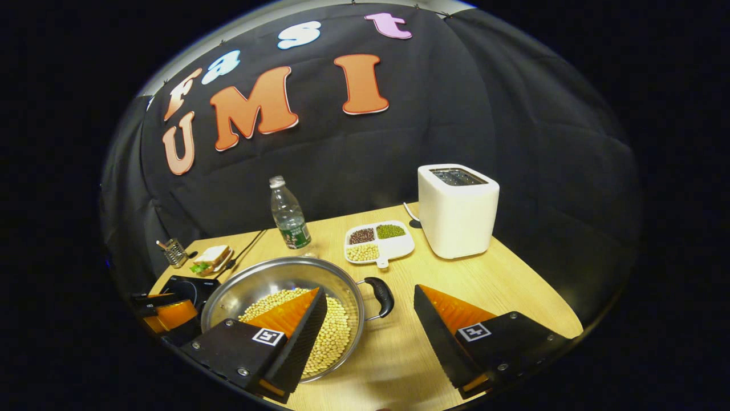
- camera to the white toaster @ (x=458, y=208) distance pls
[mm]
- 259 millimetres
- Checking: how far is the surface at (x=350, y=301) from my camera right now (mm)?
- 217 millimetres
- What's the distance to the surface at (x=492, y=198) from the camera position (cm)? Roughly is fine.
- 24 centimetres
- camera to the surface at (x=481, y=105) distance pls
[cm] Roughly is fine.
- 55 centimetres
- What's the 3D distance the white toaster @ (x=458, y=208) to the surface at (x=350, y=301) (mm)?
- 216 millimetres
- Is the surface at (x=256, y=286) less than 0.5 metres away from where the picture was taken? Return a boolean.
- true
